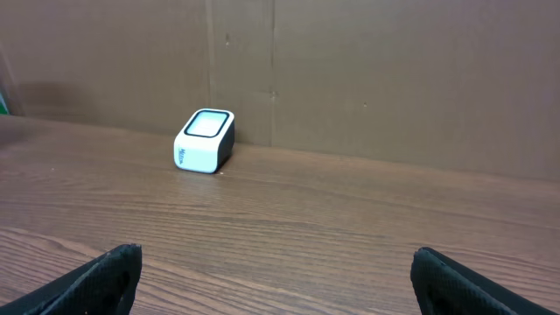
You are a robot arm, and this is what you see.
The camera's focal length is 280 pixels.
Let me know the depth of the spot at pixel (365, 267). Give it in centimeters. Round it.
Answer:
I'd estimate 34 centimeters.
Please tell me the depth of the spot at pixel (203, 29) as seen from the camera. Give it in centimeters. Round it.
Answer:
The spot at pixel (203, 29) sits about 59 centimeters away.
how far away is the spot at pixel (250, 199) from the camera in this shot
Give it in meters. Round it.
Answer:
Estimated at 0.46 meters.
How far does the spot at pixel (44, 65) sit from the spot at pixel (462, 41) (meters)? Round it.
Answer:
~0.97 meters
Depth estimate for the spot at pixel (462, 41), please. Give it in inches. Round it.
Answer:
It's roughly 19 inches from the lens.
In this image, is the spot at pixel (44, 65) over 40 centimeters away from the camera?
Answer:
Yes.
